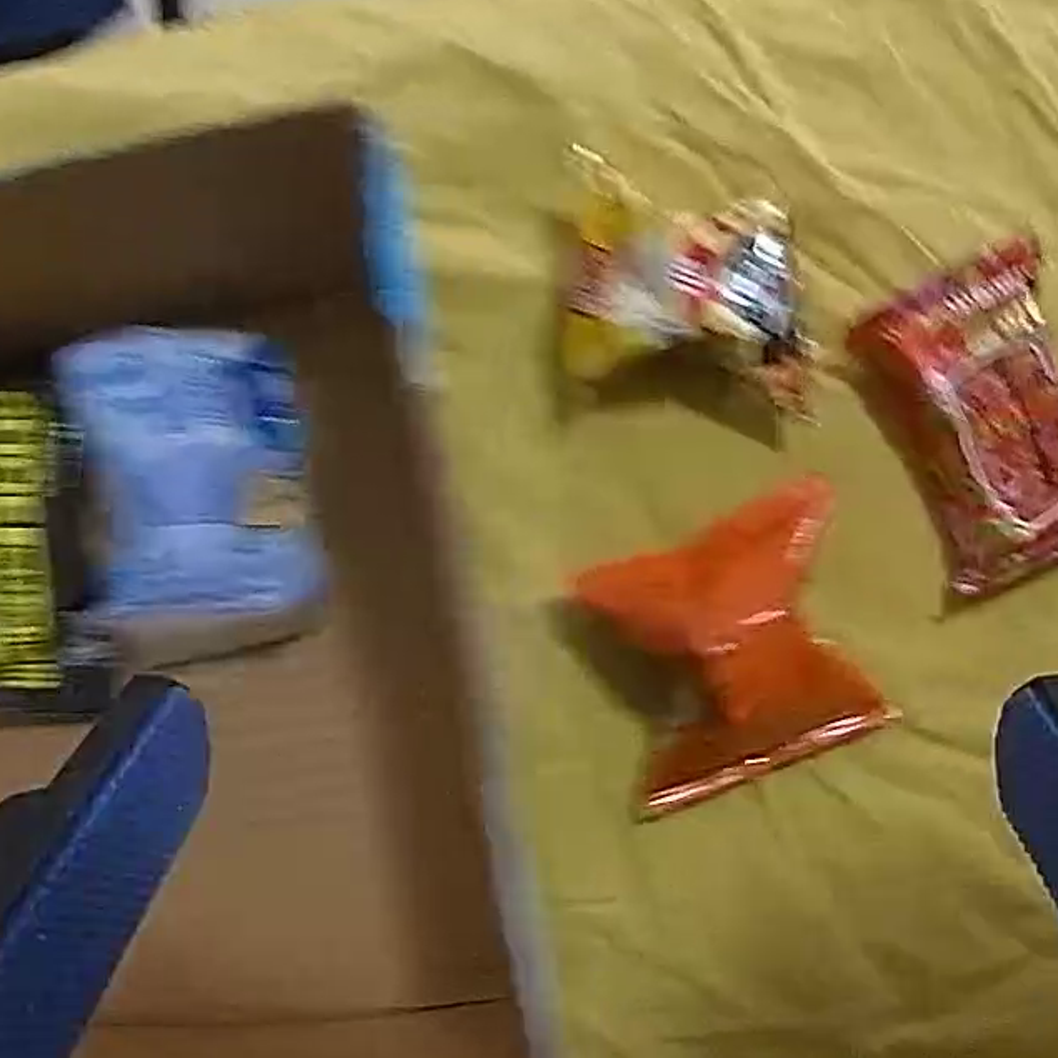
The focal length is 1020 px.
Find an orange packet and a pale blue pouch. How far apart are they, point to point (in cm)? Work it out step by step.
Orange packet: pixel (733, 652), depth ≈ 30.1 cm
Pale blue pouch: pixel (200, 494), depth ≈ 27.7 cm
Gap in the image plane ≈ 16.3 cm
Depth gap = 30.1 - 27.7 = 2.4 cm
Distance = √(gap in the image plane² + depth gap²) = √(16.3² + 2.4²) = 16.5 cm
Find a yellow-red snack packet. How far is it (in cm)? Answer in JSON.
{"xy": [683, 294], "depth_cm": 32.7}
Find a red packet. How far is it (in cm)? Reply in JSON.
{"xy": [1000, 410], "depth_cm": 32.3}
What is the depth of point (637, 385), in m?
0.330
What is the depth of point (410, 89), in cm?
35.4
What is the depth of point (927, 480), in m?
0.323
